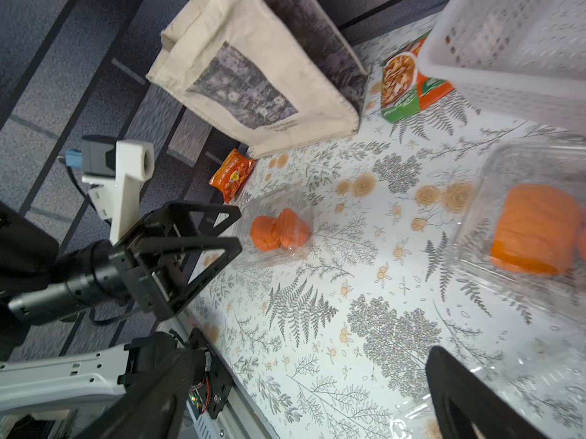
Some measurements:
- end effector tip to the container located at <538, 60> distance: 41.9 centimetres
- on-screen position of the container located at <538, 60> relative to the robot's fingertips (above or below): Above
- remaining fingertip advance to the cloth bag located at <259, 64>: 40.7 centimetres
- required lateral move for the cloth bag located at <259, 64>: Left
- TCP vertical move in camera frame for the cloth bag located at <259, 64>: Up
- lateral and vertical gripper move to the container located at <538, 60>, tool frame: 28.0 centimetres right, 11.8 centimetres up
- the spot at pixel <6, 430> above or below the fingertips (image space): Below
